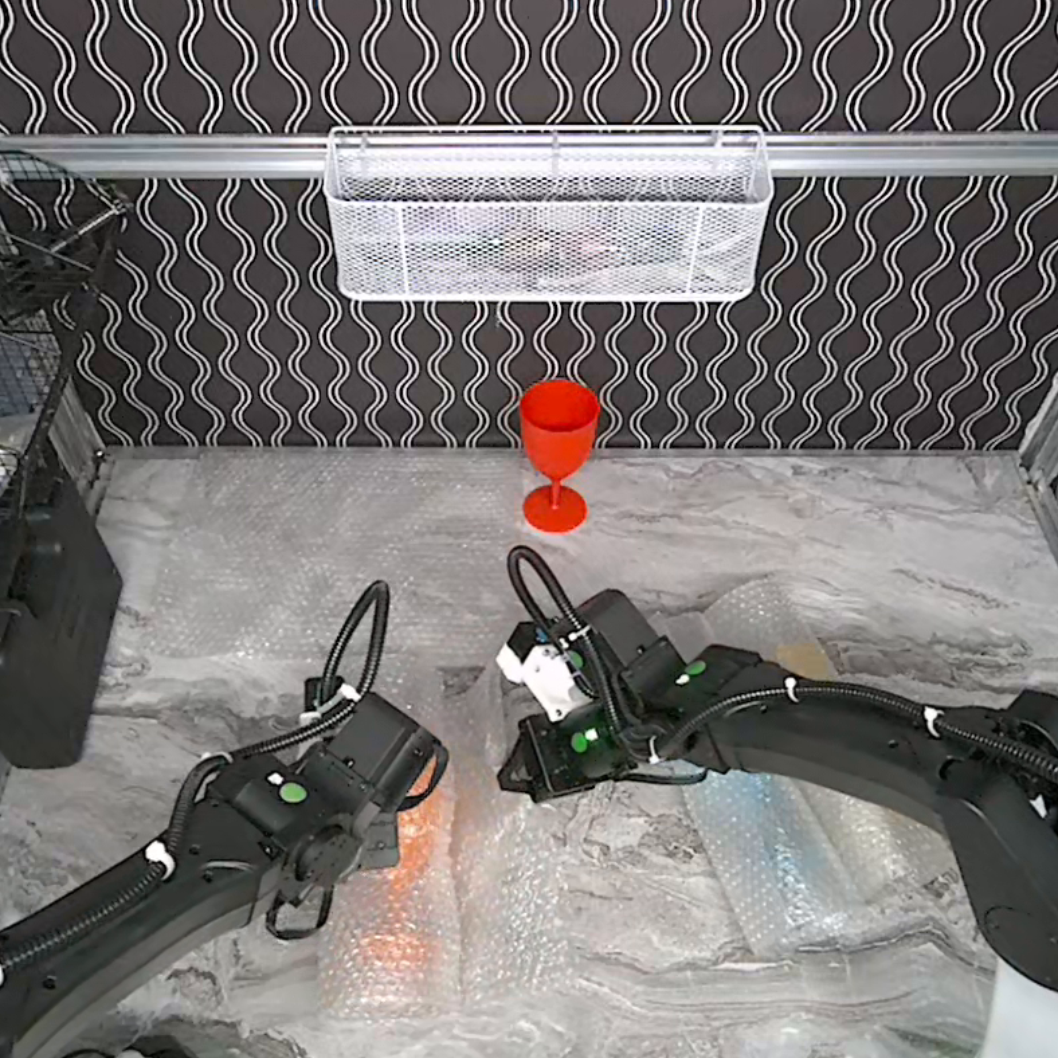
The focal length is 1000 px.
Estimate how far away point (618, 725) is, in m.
0.729
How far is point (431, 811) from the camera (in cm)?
86.3
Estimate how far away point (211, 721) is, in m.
1.003
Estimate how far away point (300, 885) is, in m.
0.589
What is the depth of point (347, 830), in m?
0.608
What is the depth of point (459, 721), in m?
0.979
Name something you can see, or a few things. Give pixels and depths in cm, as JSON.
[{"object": "black speaker box", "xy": [27, 647], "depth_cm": 83.6}, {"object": "bubble wrapped blue glass", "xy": [803, 869], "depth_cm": 81.7}]
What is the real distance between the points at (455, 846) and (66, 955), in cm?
44.7
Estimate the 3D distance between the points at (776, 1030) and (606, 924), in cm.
16.0
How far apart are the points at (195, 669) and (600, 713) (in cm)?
48.6
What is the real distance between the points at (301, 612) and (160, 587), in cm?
15.5
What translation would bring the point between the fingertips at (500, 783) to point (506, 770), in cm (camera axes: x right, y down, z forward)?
0.6, -1.6, -1.7
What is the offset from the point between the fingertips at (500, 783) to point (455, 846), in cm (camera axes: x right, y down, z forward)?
-3.9, 5.4, -0.6
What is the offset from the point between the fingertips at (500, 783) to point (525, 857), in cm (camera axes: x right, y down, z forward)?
2.2, 5.1, -4.9
